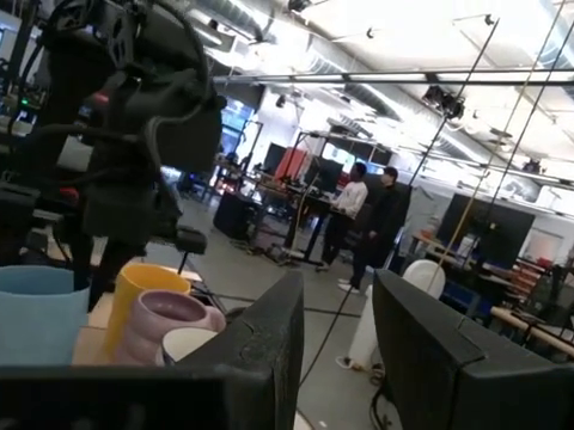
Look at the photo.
1. What left-right and up-down translation of the end effector aligns it with the lavender mug at 166,306, leaving depth alone?
(A) left: 17 cm and down: 20 cm
(B) right: 17 cm and up: 20 cm
(C) right: 17 cm and down: 20 cm
(D) left: 17 cm and up: 20 cm
A
2. How far left or right, up or down, and forward or back must the fingertips move to reach the blue mug at 28,323?
(A) right: 24 cm, down: 14 cm and forward: 17 cm
(B) left: 24 cm, down: 14 cm and forward: 17 cm
(C) right: 24 cm, up: 14 cm and forward: 17 cm
(D) left: 24 cm, up: 14 cm and forward: 17 cm
B
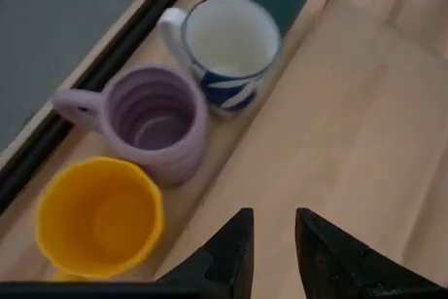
3. What left-right and up-down translation of the end effector aligns it with the blue-rimmed mug at 222,37, leaving depth alone?
(A) left: 3 cm and up: 7 cm
(B) left: 3 cm and down: 7 cm
(C) right: 3 cm and up: 7 cm
(D) right: 3 cm and down: 7 cm
A
4. How far left or right, up or down, and forward or back must the fingertips move to reach the small pale lavender ceramic mug at 146,112?
(A) right: 11 cm, up: 0 cm and forward: 21 cm
(B) left: 11 cm, up: 0 cm and forward: 21 cm
B
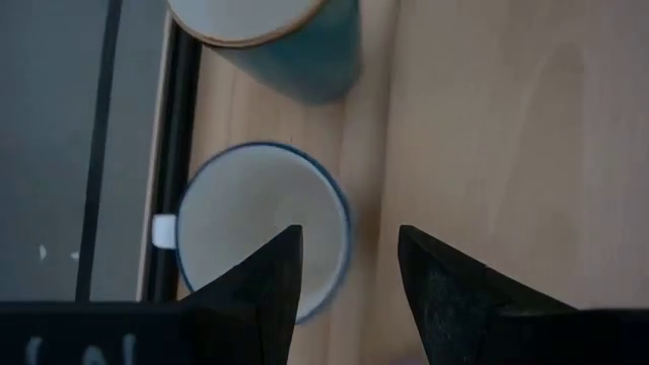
5. What left-right and up-down translation of the end effector aligns it with the dark mug at 289,40, leaving depth alone?
(A) left: 2 cm and up: 7 cm
(B) left: 2 cm and down: 7 cm
(C) right: 2 cm and down: 7 cm
(D) right: 2 cm and up: 7 cm
A
